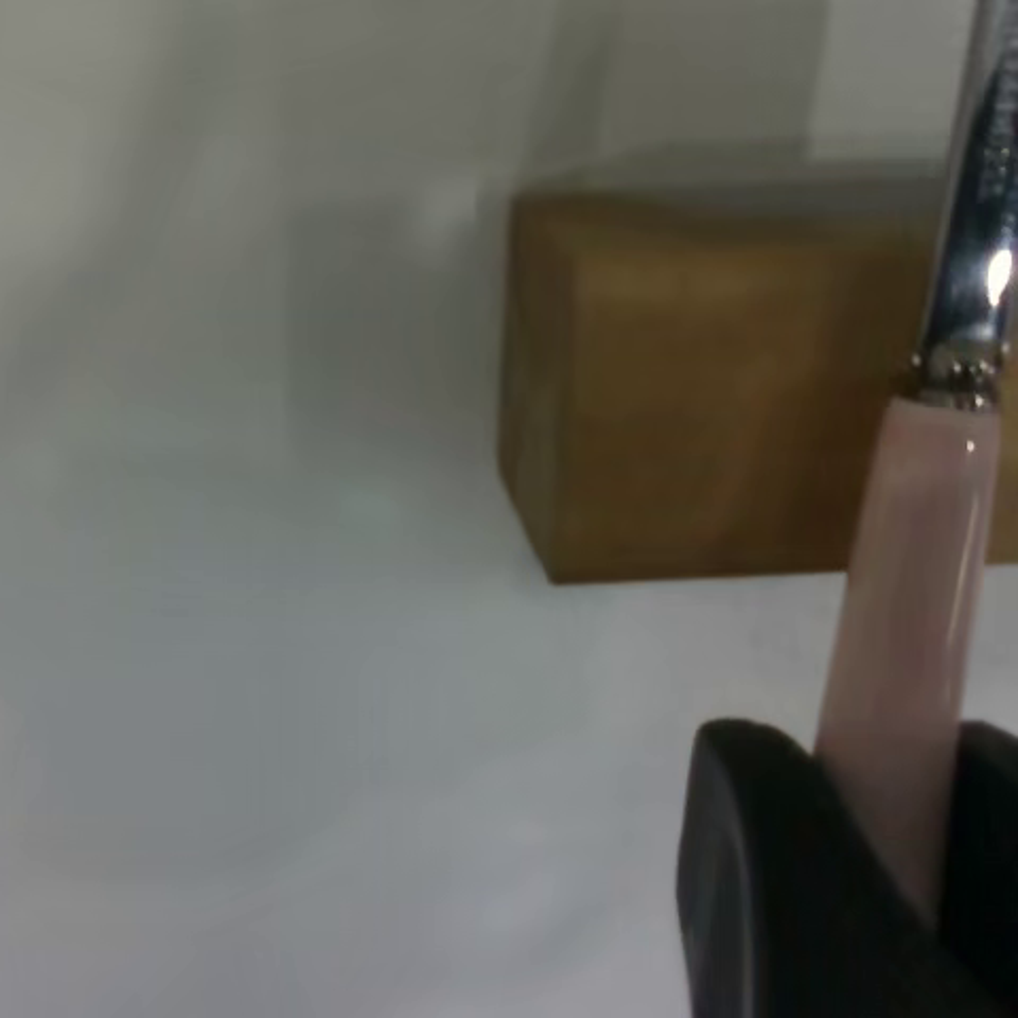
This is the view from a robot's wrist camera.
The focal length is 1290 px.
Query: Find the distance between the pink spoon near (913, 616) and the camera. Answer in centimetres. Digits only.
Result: 10.9
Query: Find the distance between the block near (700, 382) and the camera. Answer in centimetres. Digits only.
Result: 11.2
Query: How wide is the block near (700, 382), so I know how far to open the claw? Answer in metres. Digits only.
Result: 0.041
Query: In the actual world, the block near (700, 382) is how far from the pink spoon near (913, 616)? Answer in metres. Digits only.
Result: 0.026
